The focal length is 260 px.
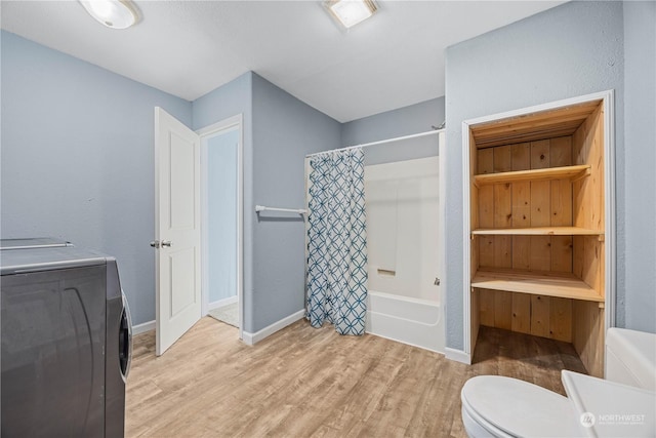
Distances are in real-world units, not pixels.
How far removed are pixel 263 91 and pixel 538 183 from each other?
96.4 inches

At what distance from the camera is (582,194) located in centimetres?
175

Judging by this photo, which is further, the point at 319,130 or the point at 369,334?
the point at 319,130

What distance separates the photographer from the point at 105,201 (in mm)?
2121

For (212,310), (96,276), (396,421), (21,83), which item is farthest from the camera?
(212,310)

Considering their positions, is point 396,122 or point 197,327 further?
point 396,122

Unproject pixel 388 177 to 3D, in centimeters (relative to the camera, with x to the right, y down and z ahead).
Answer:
(70, -47, 294)

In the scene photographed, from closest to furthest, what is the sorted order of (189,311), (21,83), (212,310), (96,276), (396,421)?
(96,276), (396,421), (21,83), (189,311), (212,310)

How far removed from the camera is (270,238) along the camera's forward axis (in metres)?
2.33

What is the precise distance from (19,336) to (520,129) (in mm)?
2633

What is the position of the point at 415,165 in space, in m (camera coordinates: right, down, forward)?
(0.94, -0.57, 2.76)

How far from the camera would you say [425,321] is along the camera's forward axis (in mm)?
2047

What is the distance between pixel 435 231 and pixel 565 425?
1.94 m

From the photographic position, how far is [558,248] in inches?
80.8

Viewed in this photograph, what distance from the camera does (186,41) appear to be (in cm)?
182

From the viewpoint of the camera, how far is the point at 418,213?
2750mm

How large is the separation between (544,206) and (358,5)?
6.69 ft

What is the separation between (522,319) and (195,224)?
312 cm

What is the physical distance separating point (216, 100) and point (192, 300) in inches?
76.8

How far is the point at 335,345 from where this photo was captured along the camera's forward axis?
213 cm

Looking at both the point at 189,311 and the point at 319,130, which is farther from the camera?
the point at 319,130

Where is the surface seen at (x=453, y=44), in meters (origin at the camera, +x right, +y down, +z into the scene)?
(0.91, -1.26, 1.85)

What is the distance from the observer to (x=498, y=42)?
1703mm
